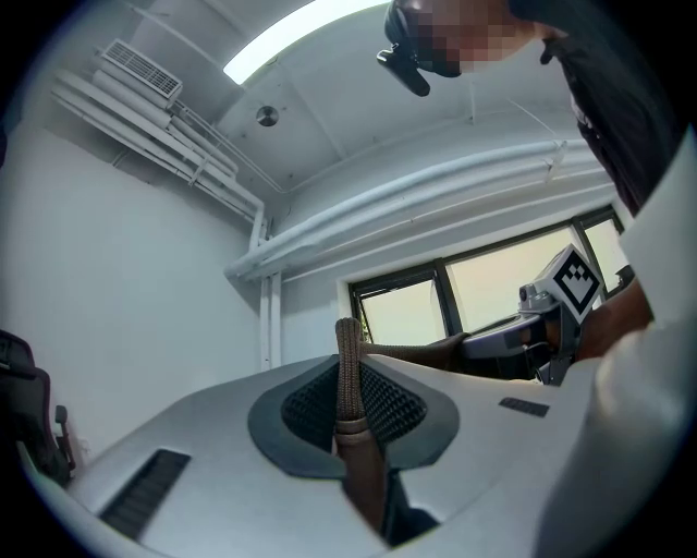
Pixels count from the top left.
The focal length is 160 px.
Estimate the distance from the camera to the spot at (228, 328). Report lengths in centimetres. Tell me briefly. 148 centimeters or so.
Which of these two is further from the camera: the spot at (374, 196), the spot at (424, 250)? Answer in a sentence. That's the spot at (424, 250).
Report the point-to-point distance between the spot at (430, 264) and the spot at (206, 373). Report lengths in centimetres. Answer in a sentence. I get 235 centimeters.
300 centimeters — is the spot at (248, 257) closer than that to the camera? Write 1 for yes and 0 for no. 1
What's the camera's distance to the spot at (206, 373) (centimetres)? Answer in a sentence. It's roughly 112 centimeters from the lens.
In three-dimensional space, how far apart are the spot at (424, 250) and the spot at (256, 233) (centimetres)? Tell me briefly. Around 159 centimeters.
